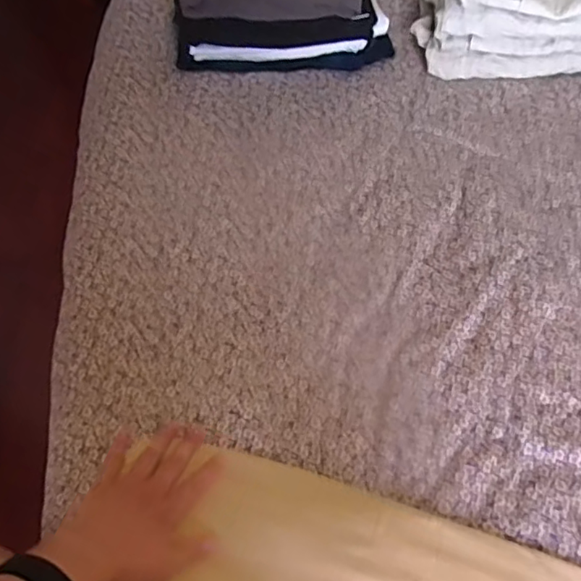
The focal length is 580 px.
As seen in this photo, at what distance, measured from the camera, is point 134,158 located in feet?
2.468

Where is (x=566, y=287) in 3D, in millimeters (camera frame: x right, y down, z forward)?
(310, -3, 640)

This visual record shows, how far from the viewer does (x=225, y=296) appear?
0.647m

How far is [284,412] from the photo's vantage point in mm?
578

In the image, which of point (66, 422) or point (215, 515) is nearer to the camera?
point (215, 515)

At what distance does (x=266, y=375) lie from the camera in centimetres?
59.8

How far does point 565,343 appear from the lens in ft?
1.990

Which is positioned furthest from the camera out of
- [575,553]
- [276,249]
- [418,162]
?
[418,162]

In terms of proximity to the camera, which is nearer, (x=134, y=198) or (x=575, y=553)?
(x=575, y=553)

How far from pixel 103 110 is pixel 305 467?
0.564 m

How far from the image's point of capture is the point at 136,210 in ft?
2.322

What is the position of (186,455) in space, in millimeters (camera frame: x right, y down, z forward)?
(-98, 156, 549)

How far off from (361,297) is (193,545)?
0.303 meters

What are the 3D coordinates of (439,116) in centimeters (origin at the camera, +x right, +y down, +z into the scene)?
(20.6, -23.9, 79.1)

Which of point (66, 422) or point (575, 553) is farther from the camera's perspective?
point (66, 422)

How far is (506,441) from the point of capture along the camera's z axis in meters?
0.552

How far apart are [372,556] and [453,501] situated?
92 millimetres

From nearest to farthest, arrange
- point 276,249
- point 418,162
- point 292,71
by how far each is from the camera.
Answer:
point 276,249 → point 418,162 → point 292,71

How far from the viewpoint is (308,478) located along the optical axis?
0.540 meters

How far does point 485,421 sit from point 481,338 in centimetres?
9.0

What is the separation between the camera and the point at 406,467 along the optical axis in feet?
1.775

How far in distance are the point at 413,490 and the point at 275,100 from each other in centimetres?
54.5

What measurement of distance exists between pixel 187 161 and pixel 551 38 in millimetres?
534
